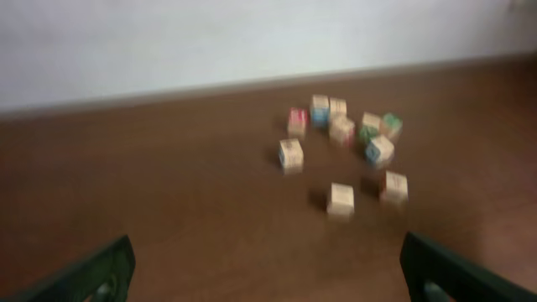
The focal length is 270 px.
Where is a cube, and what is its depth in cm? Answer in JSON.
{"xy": [291, 154], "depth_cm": 41.9}
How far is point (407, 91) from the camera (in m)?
0.62
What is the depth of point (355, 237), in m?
0.37
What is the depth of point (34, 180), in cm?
38.7
